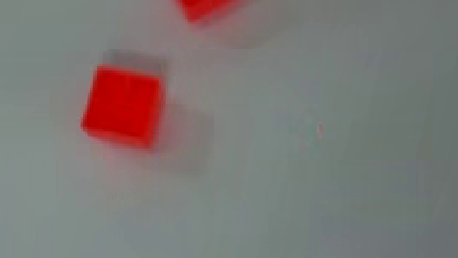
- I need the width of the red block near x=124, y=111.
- 1.8 centimeters
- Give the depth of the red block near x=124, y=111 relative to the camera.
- 24.4 centimeters
